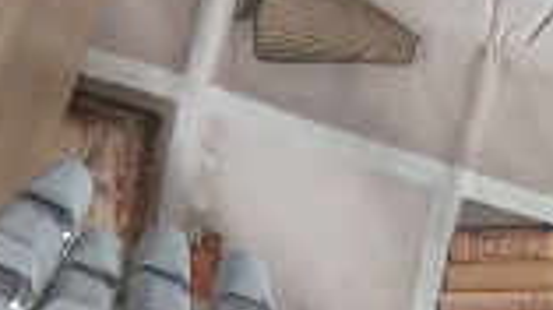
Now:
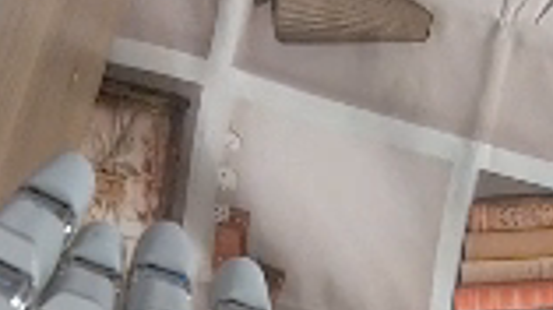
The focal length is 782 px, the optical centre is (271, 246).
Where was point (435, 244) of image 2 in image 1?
[415, 274]
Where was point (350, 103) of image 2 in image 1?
[331, 125]
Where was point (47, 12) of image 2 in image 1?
[7, 22]
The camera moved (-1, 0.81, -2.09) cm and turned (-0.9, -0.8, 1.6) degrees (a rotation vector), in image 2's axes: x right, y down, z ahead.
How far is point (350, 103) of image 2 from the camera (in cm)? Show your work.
Same point in image 1: (331, 125)
Lens distortion: small, but non-square pixels can throw off triangulation
Depth ~ 58.7 cm
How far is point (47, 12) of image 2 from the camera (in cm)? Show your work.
Same point in image 1: (7, 22)
Lens distortion: small, but non-square pixels can throw off triangulation
Depth ~ 38.7 cm
